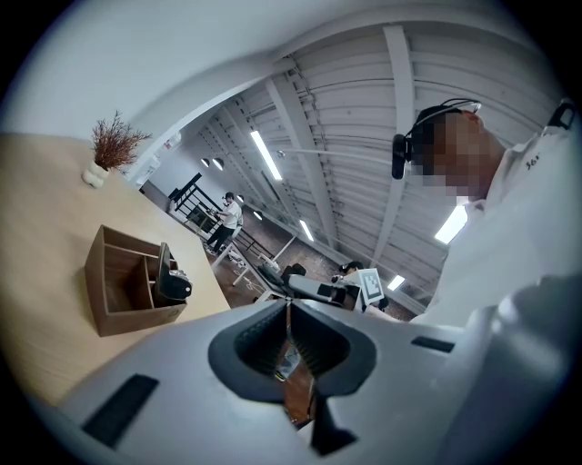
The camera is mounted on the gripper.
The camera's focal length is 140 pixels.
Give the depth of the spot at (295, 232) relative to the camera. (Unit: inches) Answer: 183.6
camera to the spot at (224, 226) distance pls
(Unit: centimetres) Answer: 303.0
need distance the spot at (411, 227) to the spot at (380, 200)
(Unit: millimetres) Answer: 707
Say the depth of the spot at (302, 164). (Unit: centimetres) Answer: 219.9
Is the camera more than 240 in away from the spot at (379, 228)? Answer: no
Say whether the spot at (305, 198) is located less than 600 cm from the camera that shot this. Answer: yes
